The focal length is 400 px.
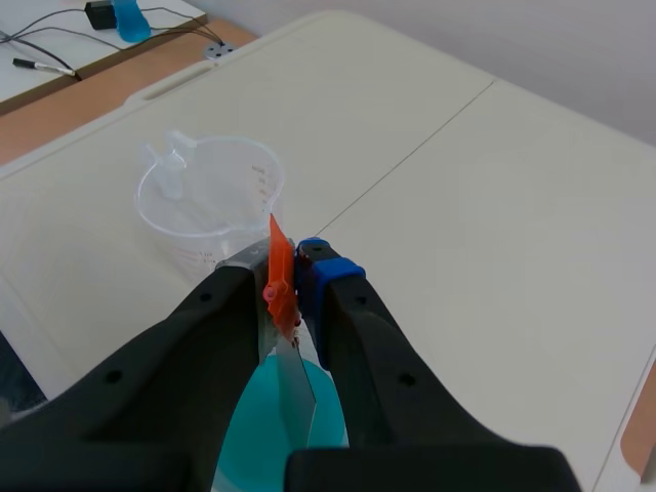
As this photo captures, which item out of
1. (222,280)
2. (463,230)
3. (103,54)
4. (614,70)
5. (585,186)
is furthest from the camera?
(103,54)

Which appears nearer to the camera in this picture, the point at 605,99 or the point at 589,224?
the point at 589,224

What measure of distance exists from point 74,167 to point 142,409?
390 mm

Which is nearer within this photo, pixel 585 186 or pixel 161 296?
pixel 161 296

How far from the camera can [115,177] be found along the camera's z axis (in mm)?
370

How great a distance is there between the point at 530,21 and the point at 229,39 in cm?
65.8

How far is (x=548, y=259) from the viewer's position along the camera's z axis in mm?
332

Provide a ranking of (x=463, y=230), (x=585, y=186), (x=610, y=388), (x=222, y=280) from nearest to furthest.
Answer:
(x=222, y=280) < (x=610, y=388) < (x=463, y=230) < (x=585, y=186)

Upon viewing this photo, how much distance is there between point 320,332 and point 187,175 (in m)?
0.227

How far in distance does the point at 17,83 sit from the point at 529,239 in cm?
95.5

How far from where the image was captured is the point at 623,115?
530mm

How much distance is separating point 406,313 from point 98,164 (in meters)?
0.315

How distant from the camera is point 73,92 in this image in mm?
788

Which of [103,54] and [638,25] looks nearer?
[638,25]

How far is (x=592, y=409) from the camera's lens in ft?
0.871

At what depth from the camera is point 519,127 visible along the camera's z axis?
0.427 metres

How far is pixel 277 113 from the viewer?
0.432 meters

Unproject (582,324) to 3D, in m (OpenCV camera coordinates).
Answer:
(0.188, 0.061, 0.300)

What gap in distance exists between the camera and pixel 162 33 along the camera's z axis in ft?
2.977

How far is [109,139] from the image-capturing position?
0.396 metres

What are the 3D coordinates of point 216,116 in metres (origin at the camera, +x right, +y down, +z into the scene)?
(-0.124, -0.136, 0.425)

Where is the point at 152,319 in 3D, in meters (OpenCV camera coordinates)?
(-0.133, 0.055, 0.292)

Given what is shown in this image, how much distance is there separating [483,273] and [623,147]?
24.1cm
